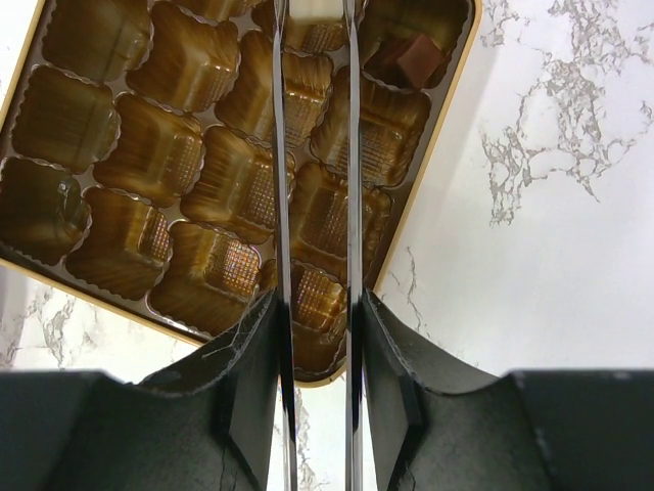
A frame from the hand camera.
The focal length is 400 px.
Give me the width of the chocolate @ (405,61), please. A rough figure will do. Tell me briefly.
roughly 0.03 metres
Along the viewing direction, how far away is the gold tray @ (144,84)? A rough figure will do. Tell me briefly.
The depth is 0.18 metres.
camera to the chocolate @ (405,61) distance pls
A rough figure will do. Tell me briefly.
0.17 metres.
